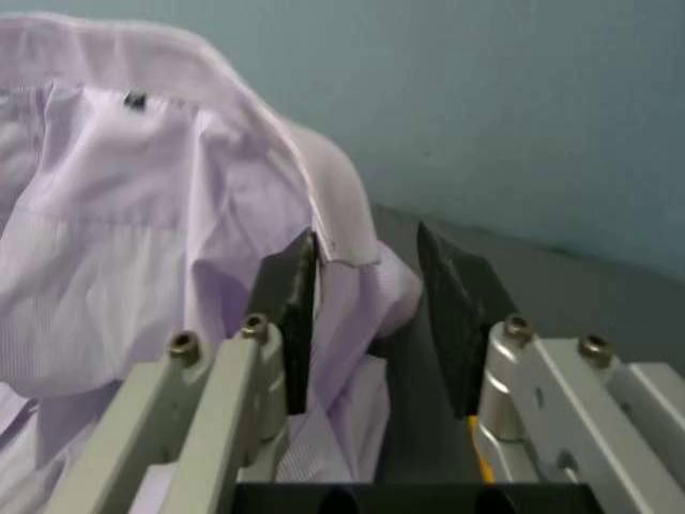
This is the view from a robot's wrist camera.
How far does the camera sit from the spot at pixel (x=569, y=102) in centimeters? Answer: 34.2 centimeters
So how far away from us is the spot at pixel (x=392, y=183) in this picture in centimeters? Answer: 49.6 centimeters
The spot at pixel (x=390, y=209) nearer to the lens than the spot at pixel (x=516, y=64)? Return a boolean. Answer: False
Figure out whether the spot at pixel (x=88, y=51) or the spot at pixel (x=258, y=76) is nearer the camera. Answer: The spot at pixel (x=88, y=51)
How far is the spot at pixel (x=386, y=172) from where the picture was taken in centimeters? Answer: 49.2 centimeters
